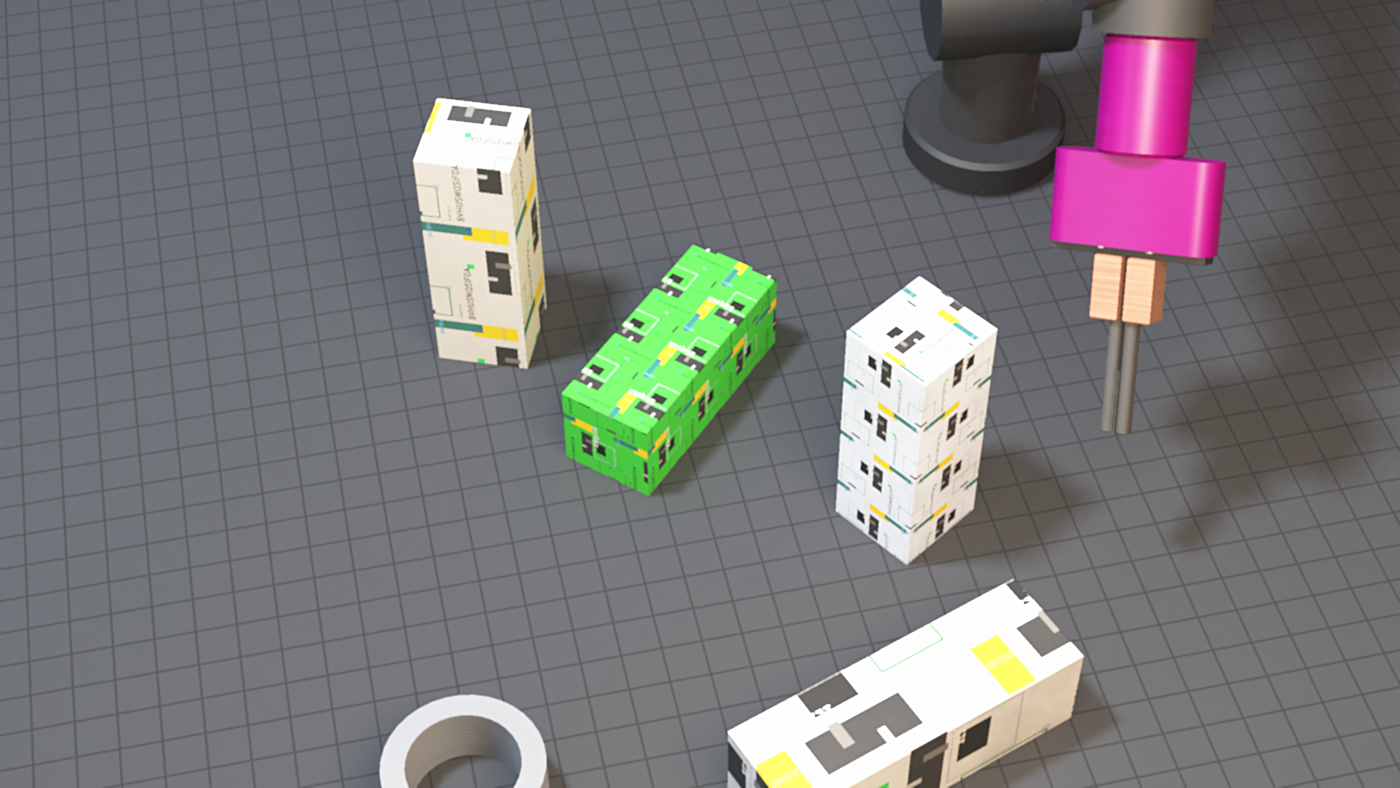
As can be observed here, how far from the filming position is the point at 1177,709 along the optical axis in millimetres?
1569

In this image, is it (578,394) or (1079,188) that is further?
(578,394)

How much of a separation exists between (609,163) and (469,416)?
297 mm

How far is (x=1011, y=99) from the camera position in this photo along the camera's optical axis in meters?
1.862

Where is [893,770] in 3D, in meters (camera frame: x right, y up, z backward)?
(0.123, -0.239, -1.466)

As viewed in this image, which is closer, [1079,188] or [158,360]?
[1079,188]

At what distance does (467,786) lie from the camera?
1.532 metres

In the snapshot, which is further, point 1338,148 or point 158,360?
point 1338,148

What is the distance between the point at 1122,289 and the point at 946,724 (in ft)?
1.032

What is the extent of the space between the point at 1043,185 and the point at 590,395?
47.3cm

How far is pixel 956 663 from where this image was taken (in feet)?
4.944

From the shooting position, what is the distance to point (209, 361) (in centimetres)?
178.6

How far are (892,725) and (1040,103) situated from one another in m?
0.661

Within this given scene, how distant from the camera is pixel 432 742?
59.91 inches

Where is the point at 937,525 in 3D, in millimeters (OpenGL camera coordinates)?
(170, -94, -1653)

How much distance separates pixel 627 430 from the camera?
65.05 inches

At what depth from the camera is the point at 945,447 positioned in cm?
158.7
